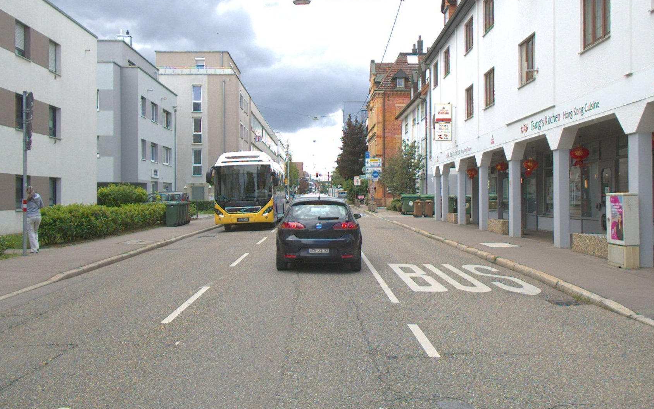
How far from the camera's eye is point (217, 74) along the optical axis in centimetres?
5732

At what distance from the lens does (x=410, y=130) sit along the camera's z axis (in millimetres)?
54972

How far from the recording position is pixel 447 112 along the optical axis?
29.6 metres

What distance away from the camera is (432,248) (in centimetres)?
1816

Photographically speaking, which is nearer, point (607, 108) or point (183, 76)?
point (607, 108)

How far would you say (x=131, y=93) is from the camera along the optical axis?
4112cm

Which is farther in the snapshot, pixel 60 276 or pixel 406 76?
pixel 406 76

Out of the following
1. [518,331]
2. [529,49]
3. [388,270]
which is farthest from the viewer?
[529,49]

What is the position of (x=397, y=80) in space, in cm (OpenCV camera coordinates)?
(746, -1247, 6567)

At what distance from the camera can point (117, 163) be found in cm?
4007

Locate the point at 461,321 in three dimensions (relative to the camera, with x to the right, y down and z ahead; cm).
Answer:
(166, 138, 775)

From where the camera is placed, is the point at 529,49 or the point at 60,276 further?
the point at 529,49

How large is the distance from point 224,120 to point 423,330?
51.3m

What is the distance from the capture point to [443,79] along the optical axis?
3314 centimetres

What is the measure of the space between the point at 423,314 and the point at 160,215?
22.6 m

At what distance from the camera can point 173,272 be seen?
1298cm

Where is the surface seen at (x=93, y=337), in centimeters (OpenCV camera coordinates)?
(-264, 142, 713)

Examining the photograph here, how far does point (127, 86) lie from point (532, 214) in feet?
90.2

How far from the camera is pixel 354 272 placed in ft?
41.2

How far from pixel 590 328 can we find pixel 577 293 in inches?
111

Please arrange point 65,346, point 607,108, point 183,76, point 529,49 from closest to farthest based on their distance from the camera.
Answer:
1. point 65,346
2. point 607,108
3. point 529,49
4. point 183,76

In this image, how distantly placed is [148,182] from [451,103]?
23.1 meters

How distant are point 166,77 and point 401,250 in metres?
44.4
